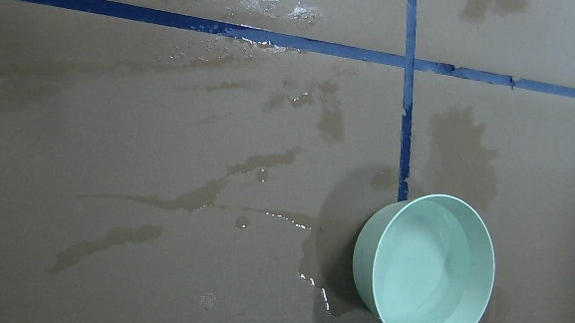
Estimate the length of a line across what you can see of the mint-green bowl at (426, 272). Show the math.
True size: about 12.0 cm
Edges: (356, 290), (494, 259)
Size in the image = sqrt((494 - 356)^2 + (290 - 259)^2) = 141 px
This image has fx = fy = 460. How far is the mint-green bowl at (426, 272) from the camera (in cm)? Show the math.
Distance from the camera = focal length * true size / size in the image = 460 * 12.0 / 141 = 39.1 cm
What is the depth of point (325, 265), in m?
0.370
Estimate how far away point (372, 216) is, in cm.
37.9
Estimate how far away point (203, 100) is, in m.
0.336
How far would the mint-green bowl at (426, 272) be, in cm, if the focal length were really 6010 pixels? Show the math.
Distance from the camera = focal length * true size / size in the image = 6010 * 12.0 / 141 = 511.5 cm
